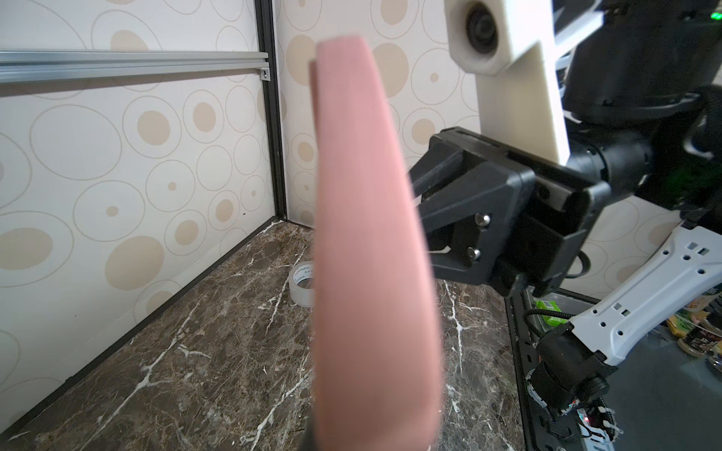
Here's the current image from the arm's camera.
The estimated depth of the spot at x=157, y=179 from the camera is 0.500 meters.
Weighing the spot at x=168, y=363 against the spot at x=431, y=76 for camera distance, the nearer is the spot at x=168, y=363.
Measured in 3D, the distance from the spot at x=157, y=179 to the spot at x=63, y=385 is 0.356 meters.
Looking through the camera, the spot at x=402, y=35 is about 0.551 meters away.
